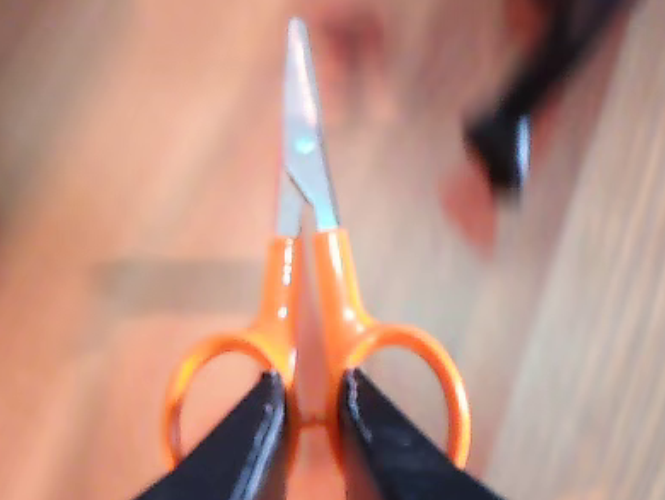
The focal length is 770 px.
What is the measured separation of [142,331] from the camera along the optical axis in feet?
0.606

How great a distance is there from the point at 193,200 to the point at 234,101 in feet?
0.098

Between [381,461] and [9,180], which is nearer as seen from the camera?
[381,461]

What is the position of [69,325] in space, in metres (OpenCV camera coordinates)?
(-0.064, 0.018, 0.185)

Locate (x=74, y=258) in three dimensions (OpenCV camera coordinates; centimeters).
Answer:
(-6.5, 0.2, 19.1)

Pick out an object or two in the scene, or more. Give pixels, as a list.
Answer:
- scissors (309, 296)

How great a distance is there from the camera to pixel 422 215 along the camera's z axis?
0.192 meters

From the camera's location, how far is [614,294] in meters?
0.185

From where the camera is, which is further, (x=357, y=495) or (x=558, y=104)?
(x=558, y=104)

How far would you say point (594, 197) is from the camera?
0.193 meters

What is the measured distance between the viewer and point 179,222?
193 mm

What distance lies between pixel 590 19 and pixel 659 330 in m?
0.073

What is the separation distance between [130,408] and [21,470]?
28 millimetres

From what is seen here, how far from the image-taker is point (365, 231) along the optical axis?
0.627 ft

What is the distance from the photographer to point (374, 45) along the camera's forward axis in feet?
0.680

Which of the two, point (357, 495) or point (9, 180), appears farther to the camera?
point (9, 180)

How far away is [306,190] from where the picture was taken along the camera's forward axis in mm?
177

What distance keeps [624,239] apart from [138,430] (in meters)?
0.123
